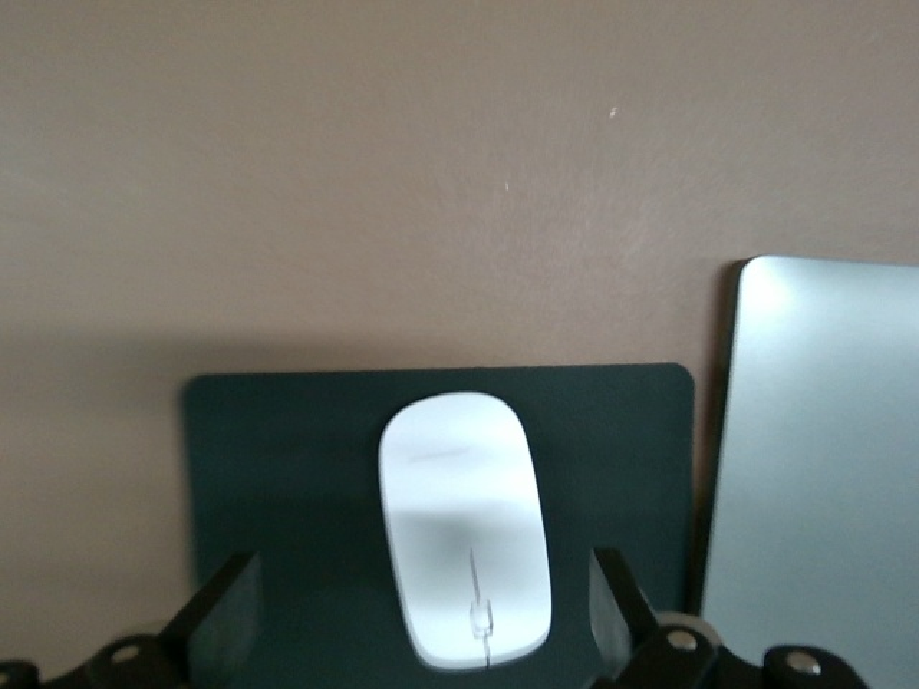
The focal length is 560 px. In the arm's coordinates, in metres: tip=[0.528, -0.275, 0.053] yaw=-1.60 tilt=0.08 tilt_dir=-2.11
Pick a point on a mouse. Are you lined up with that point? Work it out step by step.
Mouse: at (457, 477)
Spot straight below the gripper: (428, 497)
Gap right in the image ≈ 0.012 m
Gap up in the image ≈ 0.007 m
Image right, in the arm's axes = (cos(yaw), sin(yaw)) = (cos(-1.60), sin(-1.60)) = (-0.029, -1.000)
Image up, in the arm's axes = (-sin(yaw), cos(yaw)) = (1.000, -0.029)
Move = gap right * image right + gap up * image up = 0.012 * (-0.029, -1.000) + 0.007 * (1.000, -0.029) = (0.007, -0.012) m
Goal = tip + move = (0.528, -0.275) + (0.007, -0.012) = (0.535, -0.287) m
Length of the move = sqrt(0.007^2 + (-0.012)^2) = 0.014 m
Lined up (within 0.02 m)? 0.014 < 0.02, so yes
